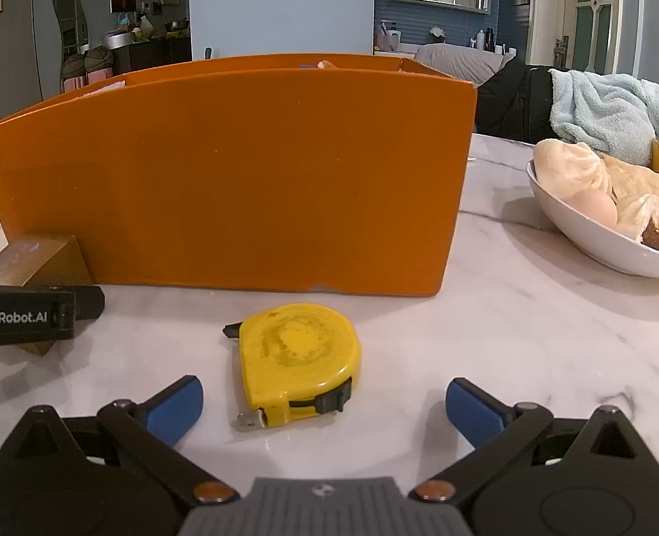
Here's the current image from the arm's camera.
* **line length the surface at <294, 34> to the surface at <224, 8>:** 0.38 m
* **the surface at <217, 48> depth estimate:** 1.59 m
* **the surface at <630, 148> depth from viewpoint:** 0.43 m
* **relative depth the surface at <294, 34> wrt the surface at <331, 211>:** 1.37 m
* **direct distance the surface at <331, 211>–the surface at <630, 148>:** 0.57 m
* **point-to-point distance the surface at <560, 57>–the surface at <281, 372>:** 2.01 m
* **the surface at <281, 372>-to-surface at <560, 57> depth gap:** 1.25 m
